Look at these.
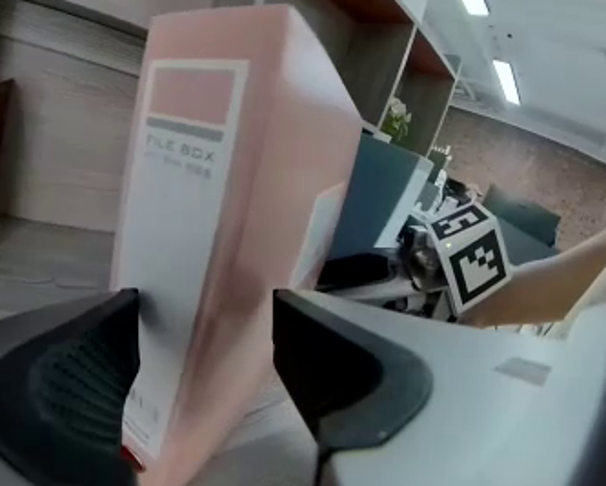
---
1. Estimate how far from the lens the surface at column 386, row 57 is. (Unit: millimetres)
447mm
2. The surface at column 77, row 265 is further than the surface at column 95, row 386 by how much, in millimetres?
247mm
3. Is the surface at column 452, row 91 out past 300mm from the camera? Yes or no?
Yes
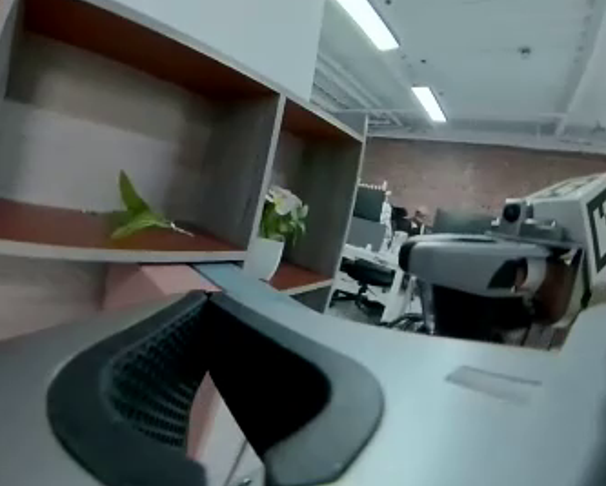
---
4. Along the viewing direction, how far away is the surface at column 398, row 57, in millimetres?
2905mm
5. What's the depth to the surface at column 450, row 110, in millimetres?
4222mm
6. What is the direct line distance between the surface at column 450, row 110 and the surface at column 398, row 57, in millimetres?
1807mm
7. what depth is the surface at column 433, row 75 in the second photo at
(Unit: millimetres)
3190mm
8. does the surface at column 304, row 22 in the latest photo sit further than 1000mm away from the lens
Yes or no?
No
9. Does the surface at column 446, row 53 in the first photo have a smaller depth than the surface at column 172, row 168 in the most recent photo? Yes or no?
No
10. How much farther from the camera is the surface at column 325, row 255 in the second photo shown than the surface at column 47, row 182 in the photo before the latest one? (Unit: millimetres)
289mm
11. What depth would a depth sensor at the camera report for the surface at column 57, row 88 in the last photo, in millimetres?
191mm
